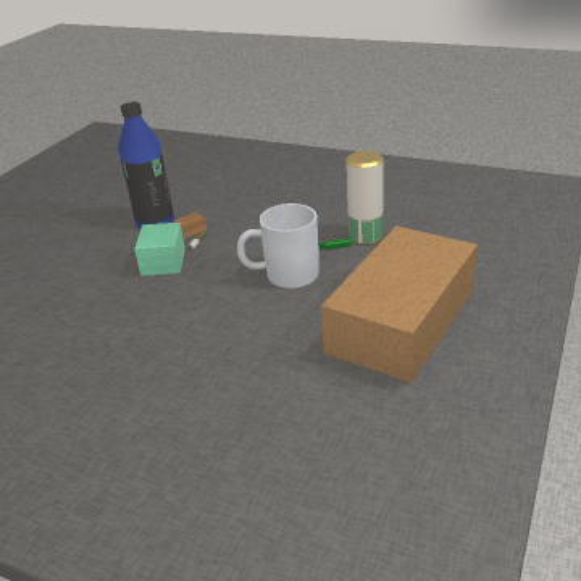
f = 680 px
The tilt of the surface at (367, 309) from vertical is 89°.
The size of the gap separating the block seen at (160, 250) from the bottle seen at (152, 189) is 7cm.
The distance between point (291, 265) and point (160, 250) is 20cm.
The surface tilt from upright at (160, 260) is 0°.
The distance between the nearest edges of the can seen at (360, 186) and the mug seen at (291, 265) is 8cm.
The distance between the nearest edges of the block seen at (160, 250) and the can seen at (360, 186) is 25cm.
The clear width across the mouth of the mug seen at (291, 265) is 7cm.
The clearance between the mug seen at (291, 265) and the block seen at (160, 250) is 10cm.
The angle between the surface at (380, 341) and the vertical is 0°.
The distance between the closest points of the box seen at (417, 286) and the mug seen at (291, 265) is 9cm.
